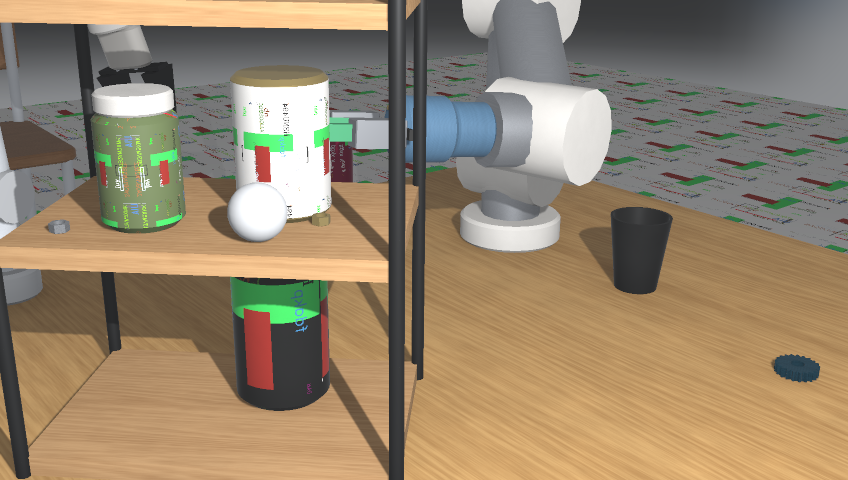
The range from the camera to the jar at 280,341 is 0.773 m.
The camera sees the ball at 257,212 at a depth of 0.662 m.
The z-distance from the camera to the nut at 59,226 is 0.697 m.
Between point 613,241 and the gear at 797,368, the one closer to the camera is the gear at 797,368.
When point 642,287 and point 278,429 are compared by camera distance, the farther is point 642,287.
Measured from the camera, point 674,241 sits behind point 306,144 by 0.554 m.
From the viewpoint of this photo, point 117,193 is 0.686 m away.
In camera coordinates, point 383,96 has a depth of 5.376 m.
